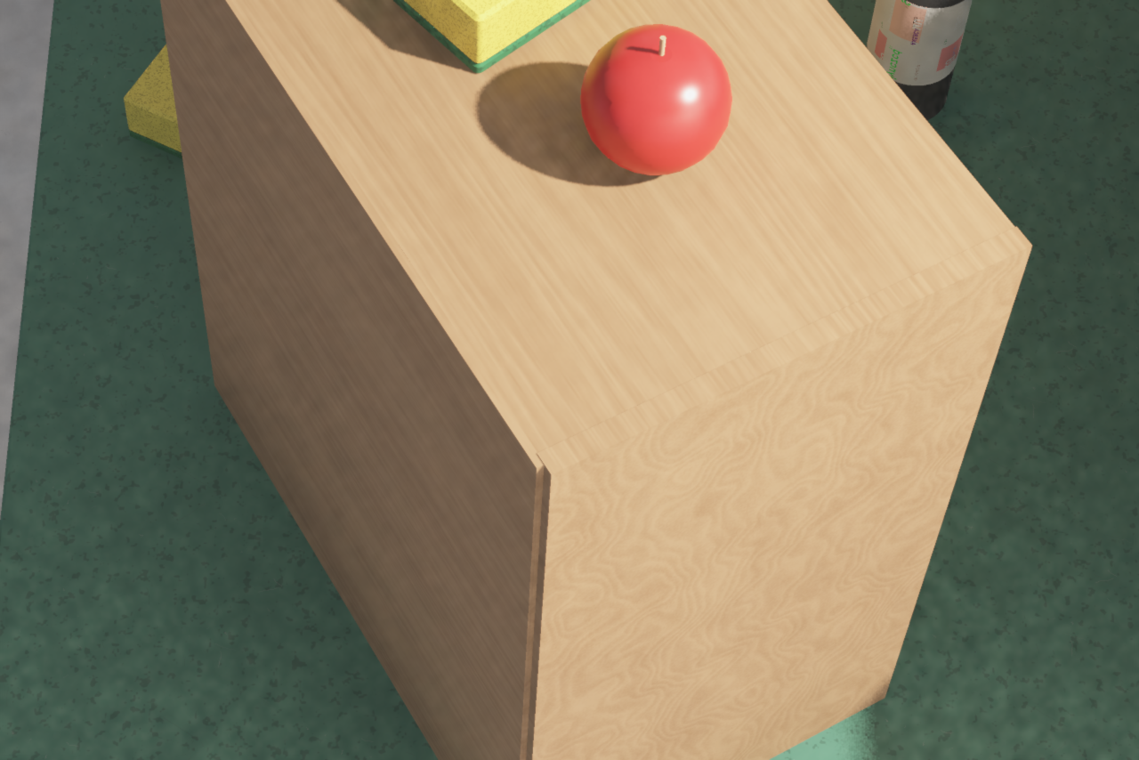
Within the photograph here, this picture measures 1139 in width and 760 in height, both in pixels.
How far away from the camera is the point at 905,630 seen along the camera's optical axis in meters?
1.375

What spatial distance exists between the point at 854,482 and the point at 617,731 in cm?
18.9

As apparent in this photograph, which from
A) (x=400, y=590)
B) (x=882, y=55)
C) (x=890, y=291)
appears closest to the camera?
(x=890, y=291)

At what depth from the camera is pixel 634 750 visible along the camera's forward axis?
1296 millimetres

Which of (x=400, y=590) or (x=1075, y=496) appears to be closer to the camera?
(x=400, y=590)

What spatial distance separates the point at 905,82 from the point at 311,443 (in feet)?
1.676

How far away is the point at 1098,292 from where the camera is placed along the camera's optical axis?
1.611 meters

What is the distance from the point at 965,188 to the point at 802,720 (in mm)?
410

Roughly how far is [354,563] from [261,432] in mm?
124

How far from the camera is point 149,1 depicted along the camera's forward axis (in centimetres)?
171.4

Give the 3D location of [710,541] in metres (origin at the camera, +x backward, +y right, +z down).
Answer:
(-1.142, 0.064, 0.073)

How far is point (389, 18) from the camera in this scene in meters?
1.138

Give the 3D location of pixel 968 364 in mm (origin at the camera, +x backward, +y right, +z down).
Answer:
(-1143, 182, -7)

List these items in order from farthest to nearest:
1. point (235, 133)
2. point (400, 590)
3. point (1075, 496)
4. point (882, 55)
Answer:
1. point (882, 55)
2. point (1075, 496)
3. point (400, 590)
4. point (235, 133)

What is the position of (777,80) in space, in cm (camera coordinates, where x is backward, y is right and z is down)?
(-112.7, 9.3, -13.4)

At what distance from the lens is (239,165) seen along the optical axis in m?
1.248

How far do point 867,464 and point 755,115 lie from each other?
0.573ft

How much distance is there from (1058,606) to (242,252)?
52.8 cm

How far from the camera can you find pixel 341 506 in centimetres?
136.5

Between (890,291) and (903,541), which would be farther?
(903,541)

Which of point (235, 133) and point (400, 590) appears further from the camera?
point (400, 590)

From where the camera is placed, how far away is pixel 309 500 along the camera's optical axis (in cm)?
143.4

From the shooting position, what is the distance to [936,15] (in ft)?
5.220
